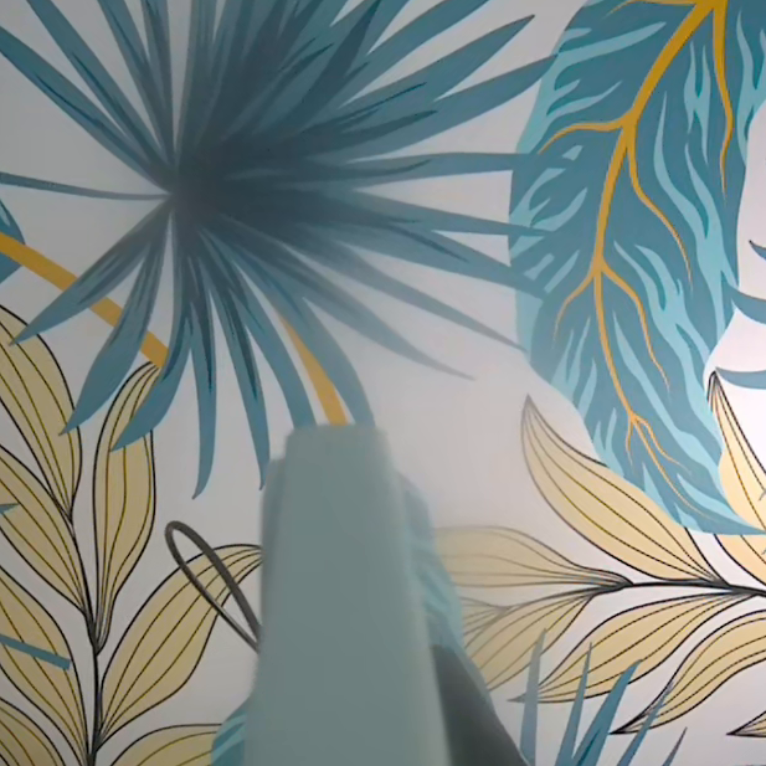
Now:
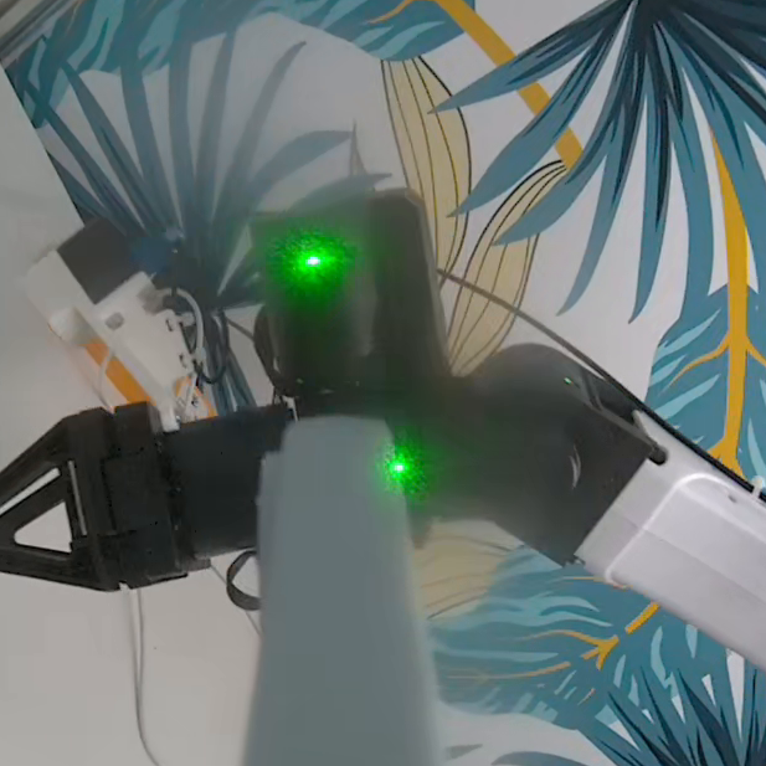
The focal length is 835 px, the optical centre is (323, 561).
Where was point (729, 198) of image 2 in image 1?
[309, 361]
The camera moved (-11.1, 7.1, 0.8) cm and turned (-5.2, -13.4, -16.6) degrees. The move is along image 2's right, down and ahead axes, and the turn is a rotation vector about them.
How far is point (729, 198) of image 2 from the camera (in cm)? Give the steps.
In image 1: (309, 361)
Lens distortion: small, but non-square pixels can throw off triangulation
Depth by eye ≈ 61.9 cm
